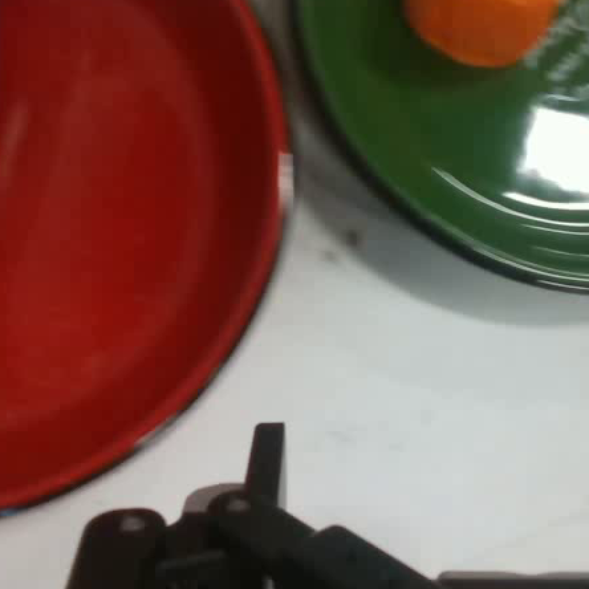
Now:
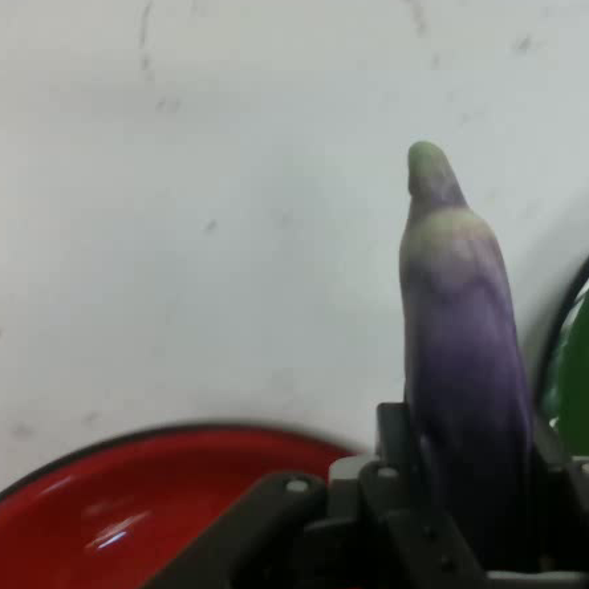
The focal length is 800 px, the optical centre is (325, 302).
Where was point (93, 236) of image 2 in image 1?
out of view
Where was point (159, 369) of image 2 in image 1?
out of view
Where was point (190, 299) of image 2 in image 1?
out of view
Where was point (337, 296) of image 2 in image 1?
out of view
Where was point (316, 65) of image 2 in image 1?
out of view
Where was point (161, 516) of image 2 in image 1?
out of view
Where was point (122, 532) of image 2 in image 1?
out of view
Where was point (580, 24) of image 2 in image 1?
out of view
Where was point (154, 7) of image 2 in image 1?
out of view
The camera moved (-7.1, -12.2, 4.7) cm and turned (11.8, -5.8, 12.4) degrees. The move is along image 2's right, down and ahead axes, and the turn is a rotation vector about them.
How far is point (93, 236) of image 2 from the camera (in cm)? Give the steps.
Match in image 1: out of view, so can't triangulate
Estimated depth ≈ 32.6 cm
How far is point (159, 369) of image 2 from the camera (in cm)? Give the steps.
Match in image 1: out of view, so can't triangulate
Estimated depth ≈ 30.7 cm
